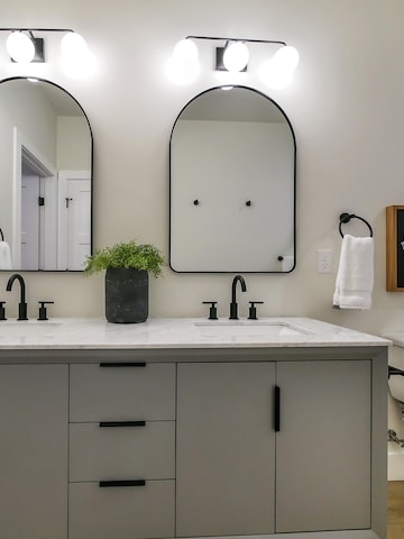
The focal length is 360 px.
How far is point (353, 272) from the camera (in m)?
1.596
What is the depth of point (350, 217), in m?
1.714
